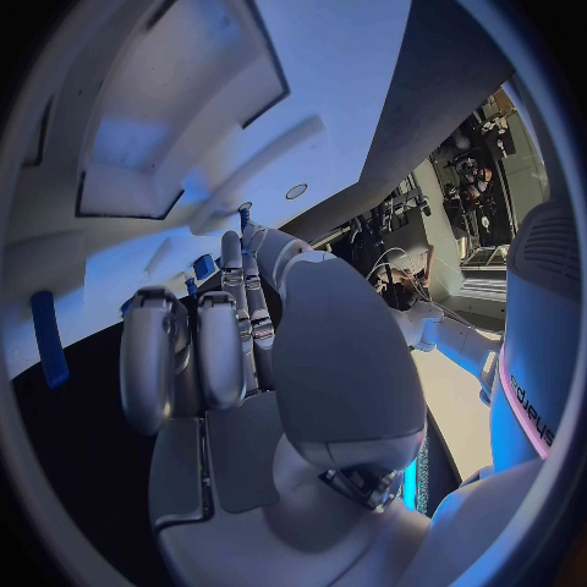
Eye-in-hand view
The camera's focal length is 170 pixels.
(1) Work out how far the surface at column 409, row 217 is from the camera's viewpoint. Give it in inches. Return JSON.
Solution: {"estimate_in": 46.1}
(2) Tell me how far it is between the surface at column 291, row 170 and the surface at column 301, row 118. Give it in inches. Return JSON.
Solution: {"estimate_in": 1.5}
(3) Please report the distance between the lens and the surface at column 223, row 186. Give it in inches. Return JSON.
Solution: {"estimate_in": 3.7}
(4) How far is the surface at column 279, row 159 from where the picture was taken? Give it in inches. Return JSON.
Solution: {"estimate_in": 3.4}
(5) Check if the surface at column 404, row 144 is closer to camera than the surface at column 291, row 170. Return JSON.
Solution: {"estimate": false}
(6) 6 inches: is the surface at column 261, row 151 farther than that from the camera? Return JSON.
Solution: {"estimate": false}
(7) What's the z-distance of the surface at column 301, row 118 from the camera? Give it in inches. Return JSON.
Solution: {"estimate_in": 2.7}
